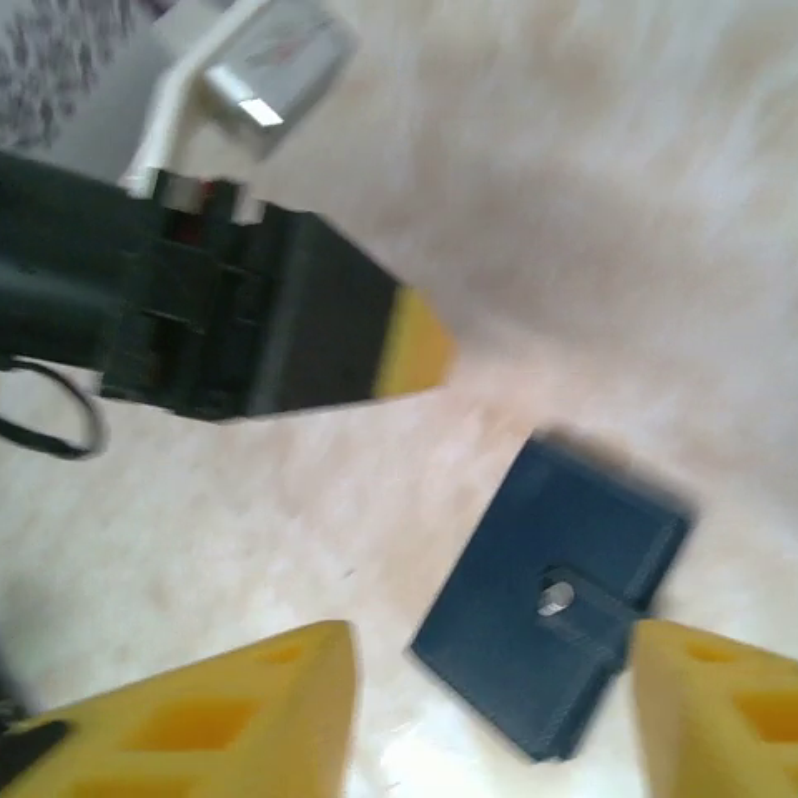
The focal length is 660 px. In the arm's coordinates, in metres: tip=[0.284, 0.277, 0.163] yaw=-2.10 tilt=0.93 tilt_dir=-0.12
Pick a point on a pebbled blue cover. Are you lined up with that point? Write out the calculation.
Pebbled blue cover: pixel (574, 522)
Where the gripper would land if lowered vertically: (716, 658)
Error right in the picture ≈ -0.045 m
Error up in the picture ≈ 0.050 m
Picture right, in the arm's axes = (cos(yaw), sin(yaw)) = (cos(-2.10), sin(-2.10)) = (-0.505, -0.863)
Picture up, in the arm's axes = (-sin(yaw), cos(yaw)) = (0.863, -0.505)
Move = error right × picture right + error up × picture up = -0.045 × (-0.505, -0.863) + 0.050 × (0.863, -0.505) = (0.066, 0.014) m
Target = tip + move = (0.284, 0.277) + (0.066, 0.014) = (0.350, 0.291) m
Length of the move = √(0.066² + 0.014²) = 0.067 m
Lined up (within 0.02 m)? 0.067 ≥ 0.02, so no
